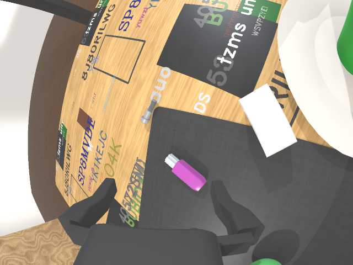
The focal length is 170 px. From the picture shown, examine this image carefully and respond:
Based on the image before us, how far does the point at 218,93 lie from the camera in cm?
17.9

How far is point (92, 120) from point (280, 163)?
1.032 ft

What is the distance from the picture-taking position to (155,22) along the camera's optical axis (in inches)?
8.47

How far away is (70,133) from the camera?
1.161ft

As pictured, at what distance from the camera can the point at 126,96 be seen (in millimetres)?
248

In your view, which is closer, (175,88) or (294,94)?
(294,94)

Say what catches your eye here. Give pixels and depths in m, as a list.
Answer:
- bolt (148, 112): 0.216 m
- block (268, 120): 0.119 m
- plug (186, 172): 0.187 m

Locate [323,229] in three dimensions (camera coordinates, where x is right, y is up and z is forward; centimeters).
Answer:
(17.5, -11.5, 11.7)

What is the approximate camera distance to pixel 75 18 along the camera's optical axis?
3.741ft

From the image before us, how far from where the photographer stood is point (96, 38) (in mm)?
292

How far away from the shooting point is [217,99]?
0.593ft

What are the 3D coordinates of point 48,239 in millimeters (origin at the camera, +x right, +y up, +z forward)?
(-490, -410, 411)

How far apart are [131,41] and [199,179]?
23.4 centimetres

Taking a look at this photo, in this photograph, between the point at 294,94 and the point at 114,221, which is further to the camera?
the point at 114,221

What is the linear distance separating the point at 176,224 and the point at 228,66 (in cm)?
21.9

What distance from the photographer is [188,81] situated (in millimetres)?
196

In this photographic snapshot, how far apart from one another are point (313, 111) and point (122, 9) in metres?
0.347

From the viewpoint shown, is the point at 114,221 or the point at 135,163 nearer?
the point at 135,163
